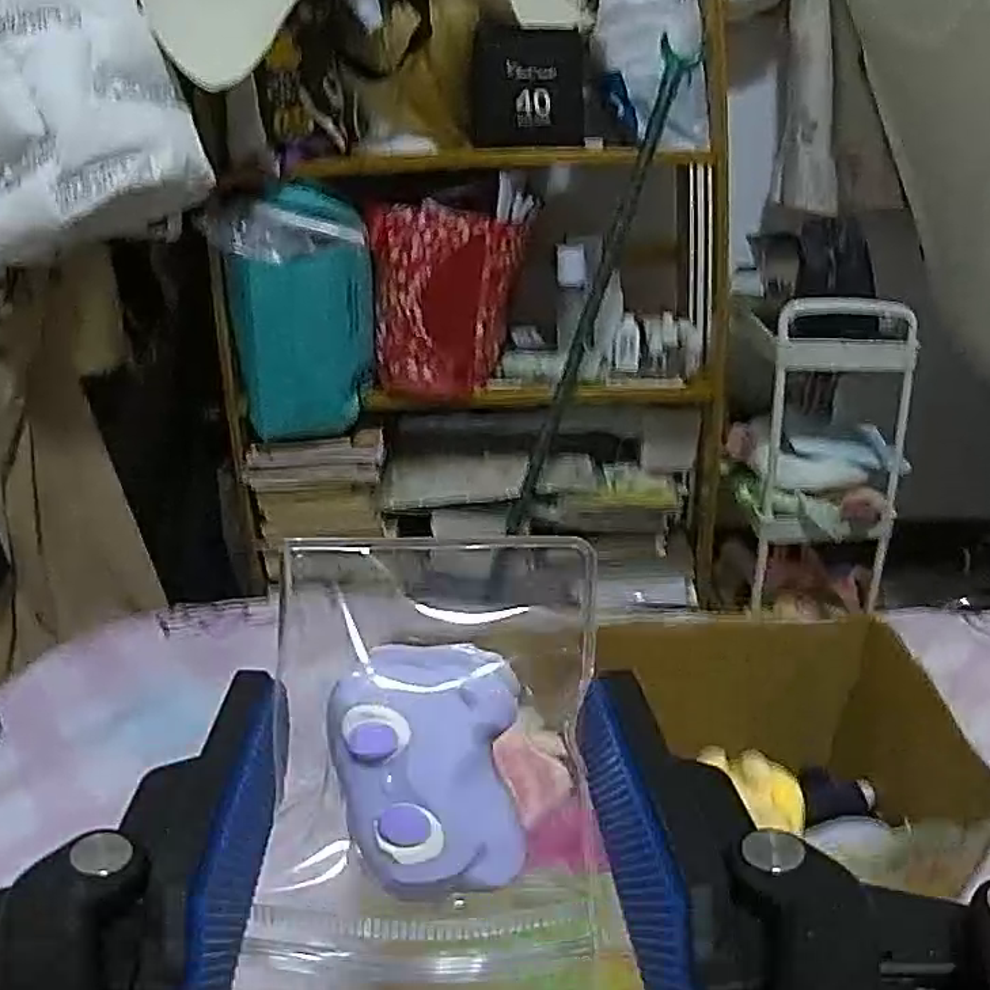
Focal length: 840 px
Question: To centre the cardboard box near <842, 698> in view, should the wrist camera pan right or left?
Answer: right

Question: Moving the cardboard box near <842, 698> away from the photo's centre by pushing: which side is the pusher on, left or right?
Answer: left

